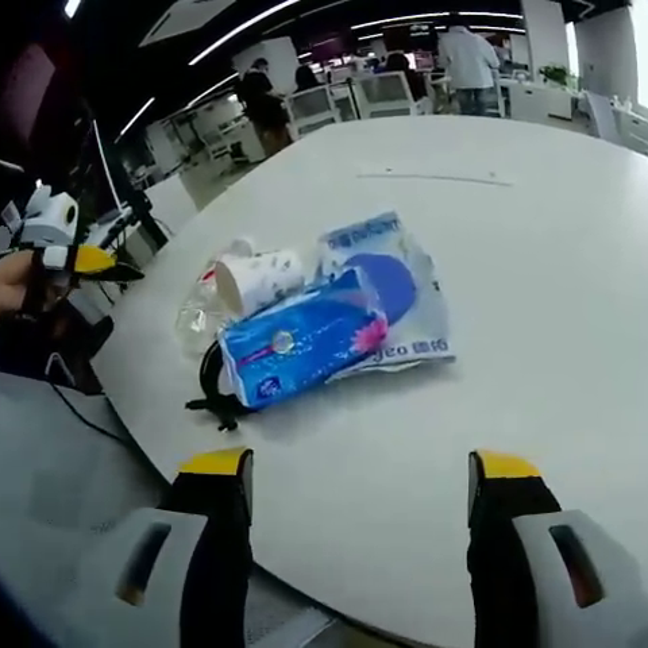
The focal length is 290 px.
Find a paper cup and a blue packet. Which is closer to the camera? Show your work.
Paper cup: at (253, 282), depth ≈ 25.5 cm
Blue packet: at (285, 350), depth ≈ 22.2 cm
Compare the depths: 22.2 < 25.5
Closer to the camera: blue packet
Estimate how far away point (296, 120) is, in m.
2.194
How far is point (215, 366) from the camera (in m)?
0.280
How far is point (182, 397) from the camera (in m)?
0.273
